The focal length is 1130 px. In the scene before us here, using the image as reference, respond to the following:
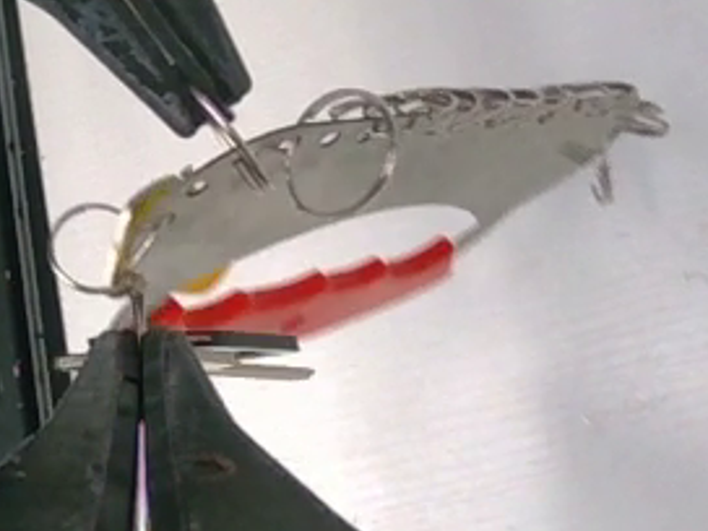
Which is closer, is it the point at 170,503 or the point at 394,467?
the point at 170,503

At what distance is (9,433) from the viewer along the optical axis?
44.5 cm

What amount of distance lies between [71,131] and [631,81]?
21.6 centimetres

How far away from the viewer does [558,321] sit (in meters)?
0.376

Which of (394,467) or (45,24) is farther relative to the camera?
(45,24)

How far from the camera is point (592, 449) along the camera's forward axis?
0.369m

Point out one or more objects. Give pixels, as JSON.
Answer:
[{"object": "key", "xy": [253, 352]}]

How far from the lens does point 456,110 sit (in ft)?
0.706

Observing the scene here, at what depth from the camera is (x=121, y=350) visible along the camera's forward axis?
0.427 feet

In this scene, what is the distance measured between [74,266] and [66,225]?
18 mm

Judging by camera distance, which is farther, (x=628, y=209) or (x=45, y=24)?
(x=45, y=24)

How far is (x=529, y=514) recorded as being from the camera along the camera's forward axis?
37.2 cm

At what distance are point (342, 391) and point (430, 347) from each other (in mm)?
35

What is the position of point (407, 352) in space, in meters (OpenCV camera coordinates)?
(0.016, 0.029, 0.391)

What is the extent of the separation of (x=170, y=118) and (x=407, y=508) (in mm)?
242

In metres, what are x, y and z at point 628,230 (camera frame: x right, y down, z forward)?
(0.083, -0.011, 0.372)

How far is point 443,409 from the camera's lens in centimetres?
38.5

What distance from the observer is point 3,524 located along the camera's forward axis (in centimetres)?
8.0
